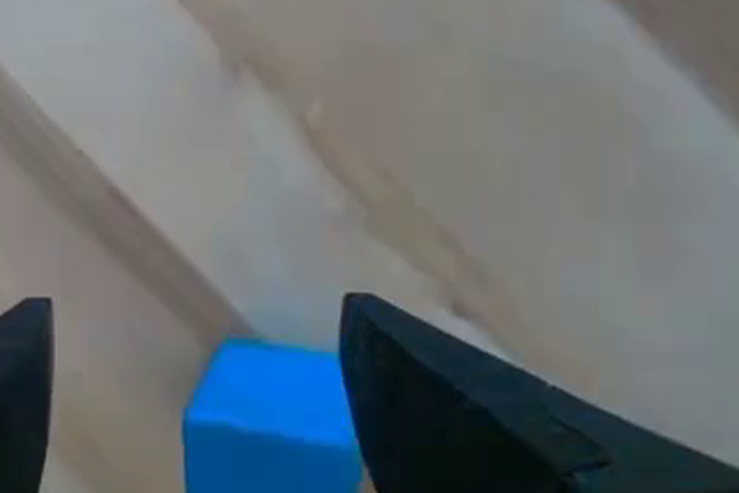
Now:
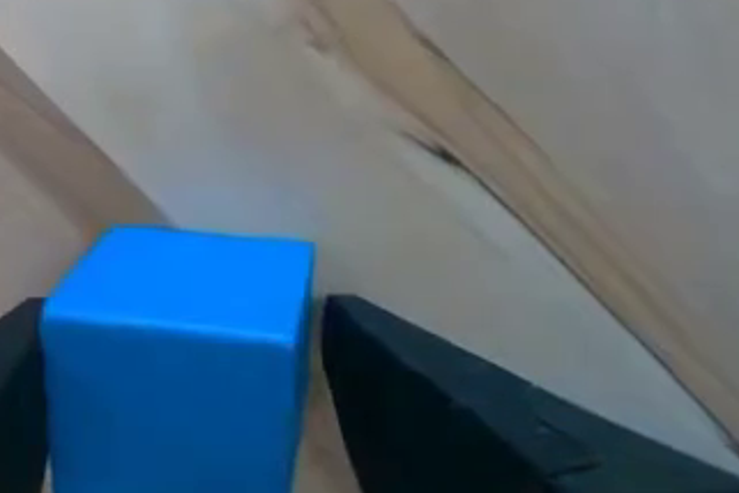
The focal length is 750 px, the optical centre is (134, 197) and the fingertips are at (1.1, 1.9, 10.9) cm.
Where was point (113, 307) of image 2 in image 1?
[236, 414]
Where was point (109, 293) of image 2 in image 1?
[227, 398]
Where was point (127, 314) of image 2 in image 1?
[245, 419]
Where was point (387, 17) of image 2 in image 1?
[417, 216]
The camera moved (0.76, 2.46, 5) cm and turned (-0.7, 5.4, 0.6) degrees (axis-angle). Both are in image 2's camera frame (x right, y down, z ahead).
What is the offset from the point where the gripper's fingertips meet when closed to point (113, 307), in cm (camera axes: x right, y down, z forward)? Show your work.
Match in image 1: (236, 414)
Lens distortion: small
With the camera's turn undone = (236, 414) rotated by (0.7, -5.4, -0.6) degrees = (167, 402)
Parallax in y = 402 - 307 = 95 px
Pixels from centre = 402 - 197 = 205 px
Depth = (focal length × move down - pixels from centre × move ahead) / parallax = (750 × 2.46 - 205 × 5) / 95 = (1845 - 1025) / 95 = 820 / 95 = 8.6 cm
Right of the camera = (x - centre x) × depth / focal length = (113 - 134) × 8.6 / 750 = -0.2 cm
Down from the camera = (y - centre y) × depth / focal length = (307 - 197) × 8.6 / 750 = 1.3 cm
From the fingertips = (right, down, depth) - fingertips = (-0.2, 1.3, 8.6) - (1.1, 1.9, 10.9) = (-1.3, -0.6, -2.3) cm
If I closed now, would that point be between the fingertips? maybe
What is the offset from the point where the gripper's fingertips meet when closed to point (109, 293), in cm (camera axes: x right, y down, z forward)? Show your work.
Match in image 1: (227, 398)
Lens distortion: small
With the camera's turn undone = (227, 398) rotated by (0.7, -5.4, -0.6) degrees = (158, 386)
Parallax in y = 386 - 293 = 93 px
Pixels from centre = 386 - 197 = 189 px
Depth = (focal length × move down - pixels from centre × move ahead) / parallax = (750 × 2.46 - 189 × 5) / 93 = (1845 - 945) / 93 = 900 / 93 = 9.7 cm
Right of the camera = (x - centre x) × depth / focal length = (109 - 134) × 9.7 / 750 = -0.3 cm
Down from the camera = (y - centre y) × depth / focal length = (293 - 197) × 9.7 / 750 = 1.2 cm
From the fingertips = (right, down, depth) - fingertips = (-0.3, 1.2, 9.7) - (1.1, 1.9, 10.9) = (-1.4, -0.7, -1.2) cm
If I closed now, would that point be between the fingertips? maybe
